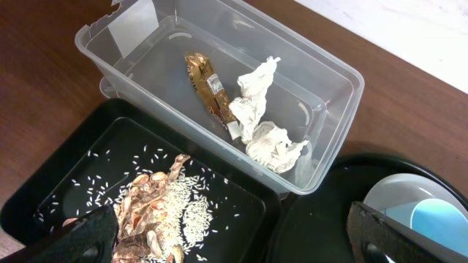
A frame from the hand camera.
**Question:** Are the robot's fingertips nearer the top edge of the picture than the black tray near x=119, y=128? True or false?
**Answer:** false

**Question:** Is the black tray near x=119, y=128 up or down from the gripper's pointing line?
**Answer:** down

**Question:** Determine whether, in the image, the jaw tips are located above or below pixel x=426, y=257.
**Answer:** above

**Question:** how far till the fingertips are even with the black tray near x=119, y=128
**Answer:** 23.2 centimeters

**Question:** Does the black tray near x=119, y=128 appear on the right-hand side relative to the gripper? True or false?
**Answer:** false

